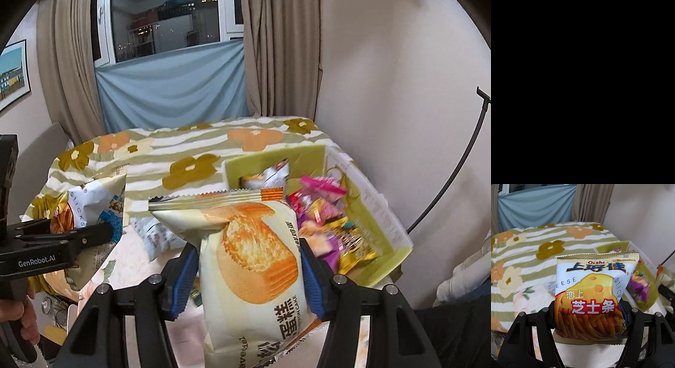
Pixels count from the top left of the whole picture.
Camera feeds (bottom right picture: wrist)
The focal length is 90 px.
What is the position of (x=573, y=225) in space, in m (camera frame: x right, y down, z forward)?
(-0.129, -0.648, 1.000)

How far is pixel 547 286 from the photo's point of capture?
0.347 metres

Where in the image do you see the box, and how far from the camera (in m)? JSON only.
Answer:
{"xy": [647, 268], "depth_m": 0.356}

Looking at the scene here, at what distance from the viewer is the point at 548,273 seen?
1.894ft

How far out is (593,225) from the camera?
1.089 metres

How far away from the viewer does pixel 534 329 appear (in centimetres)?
23.6

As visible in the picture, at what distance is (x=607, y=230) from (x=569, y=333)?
1210mm

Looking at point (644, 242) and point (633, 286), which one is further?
point (644, 242)

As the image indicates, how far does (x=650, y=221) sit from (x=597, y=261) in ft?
3.310

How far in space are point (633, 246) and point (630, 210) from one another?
2.668 ft

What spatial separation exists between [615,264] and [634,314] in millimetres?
56

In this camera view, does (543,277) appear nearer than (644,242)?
Yes

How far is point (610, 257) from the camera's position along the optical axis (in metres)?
0.099

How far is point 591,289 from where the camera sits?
76mm

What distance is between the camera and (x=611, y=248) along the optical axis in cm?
38.1

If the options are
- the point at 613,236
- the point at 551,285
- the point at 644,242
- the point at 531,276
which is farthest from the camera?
the point at 613,236

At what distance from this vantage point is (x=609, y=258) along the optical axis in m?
0.098

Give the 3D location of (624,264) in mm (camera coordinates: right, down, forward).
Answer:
(46, -12, 88)
